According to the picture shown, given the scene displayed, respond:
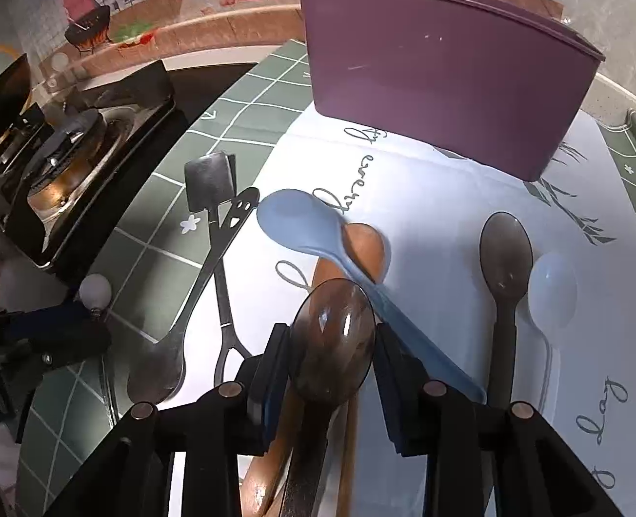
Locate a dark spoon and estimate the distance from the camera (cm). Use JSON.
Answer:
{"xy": [505, 256], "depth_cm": 13.2}

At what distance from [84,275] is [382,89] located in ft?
0.76

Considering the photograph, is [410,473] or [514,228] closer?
[410,473]

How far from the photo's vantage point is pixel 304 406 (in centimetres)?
11.0

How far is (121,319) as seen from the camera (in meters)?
0.14

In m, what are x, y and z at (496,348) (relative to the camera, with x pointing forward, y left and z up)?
(0.115, -0.081, -0.042)

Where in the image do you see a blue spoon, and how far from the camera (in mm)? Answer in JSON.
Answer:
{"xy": [303, 227], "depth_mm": 151}

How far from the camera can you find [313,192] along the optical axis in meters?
0.17

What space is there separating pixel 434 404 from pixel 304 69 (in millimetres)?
304

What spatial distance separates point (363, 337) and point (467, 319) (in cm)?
5.4

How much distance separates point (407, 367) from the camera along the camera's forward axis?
0.09 meters

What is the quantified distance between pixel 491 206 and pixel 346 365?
126 mm

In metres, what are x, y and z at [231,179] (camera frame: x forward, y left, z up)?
(0.183, 0.056, 0.051)

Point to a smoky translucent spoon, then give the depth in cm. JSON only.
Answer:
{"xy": [332, 339], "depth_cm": 10.9}

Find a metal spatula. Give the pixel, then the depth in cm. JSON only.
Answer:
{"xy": [208, 182], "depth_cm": 18.3}

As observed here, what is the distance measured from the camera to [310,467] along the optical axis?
9.6cm

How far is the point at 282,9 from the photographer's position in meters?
0.27

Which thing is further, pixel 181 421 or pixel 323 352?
pixel 323 352

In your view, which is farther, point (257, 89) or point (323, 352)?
point (257, 89)

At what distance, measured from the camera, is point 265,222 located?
0.16 metres

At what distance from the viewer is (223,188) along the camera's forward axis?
0.589 ft

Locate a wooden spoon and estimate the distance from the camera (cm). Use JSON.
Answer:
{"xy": [367, 246], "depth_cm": 14.1}

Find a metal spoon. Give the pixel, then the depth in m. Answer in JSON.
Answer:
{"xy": [156, 368], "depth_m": 0.126}
